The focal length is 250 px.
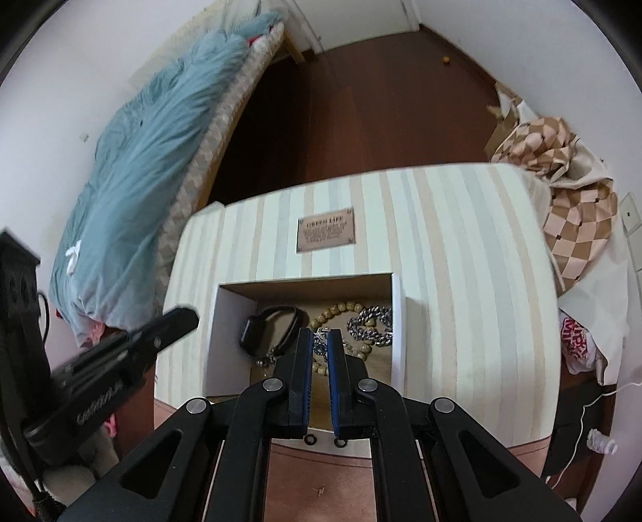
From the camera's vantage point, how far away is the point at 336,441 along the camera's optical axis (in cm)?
20.6

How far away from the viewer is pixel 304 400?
6.8 cm

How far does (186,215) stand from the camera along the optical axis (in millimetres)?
517

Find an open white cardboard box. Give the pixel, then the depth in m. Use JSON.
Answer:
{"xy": [399, 321], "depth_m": 0.159}

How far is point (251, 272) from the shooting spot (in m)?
0.320

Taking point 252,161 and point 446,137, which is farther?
point 252,161

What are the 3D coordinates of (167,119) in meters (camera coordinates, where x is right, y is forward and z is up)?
(-0.413, 0.487, 0.420)

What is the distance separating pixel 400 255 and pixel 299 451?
0.237 m

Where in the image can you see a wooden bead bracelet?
[341, 311]

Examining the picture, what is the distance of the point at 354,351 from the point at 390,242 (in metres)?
0.118

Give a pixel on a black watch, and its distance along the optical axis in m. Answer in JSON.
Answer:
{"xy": [269, 325], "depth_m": 0.279}

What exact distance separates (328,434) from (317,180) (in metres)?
0.893

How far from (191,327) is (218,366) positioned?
0.093 m

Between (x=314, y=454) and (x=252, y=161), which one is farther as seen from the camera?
(x=252, y=161)

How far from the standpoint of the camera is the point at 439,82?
870 millimetres

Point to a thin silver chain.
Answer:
(320, 345)

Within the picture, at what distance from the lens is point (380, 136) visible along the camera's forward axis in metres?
0.885

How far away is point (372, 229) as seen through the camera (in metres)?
0.268

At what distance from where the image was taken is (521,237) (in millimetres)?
194

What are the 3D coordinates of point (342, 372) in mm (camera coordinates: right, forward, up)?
(8, 81, -34)

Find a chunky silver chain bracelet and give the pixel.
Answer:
(371, 325)

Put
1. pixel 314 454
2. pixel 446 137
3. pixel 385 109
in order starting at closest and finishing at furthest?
pixel 314 454
pixel 446 137
pixel 385 109
